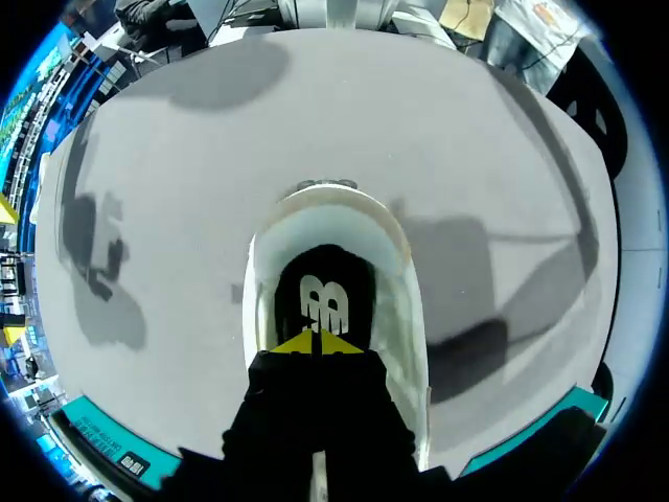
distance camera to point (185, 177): 172 millimetres
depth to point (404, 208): 171 millimetres
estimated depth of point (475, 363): 168 millimetres
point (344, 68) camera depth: 175 millimetres
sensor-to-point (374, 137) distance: 172 millimetres
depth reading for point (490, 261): 170 millimetres
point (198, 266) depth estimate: 170 millimetres
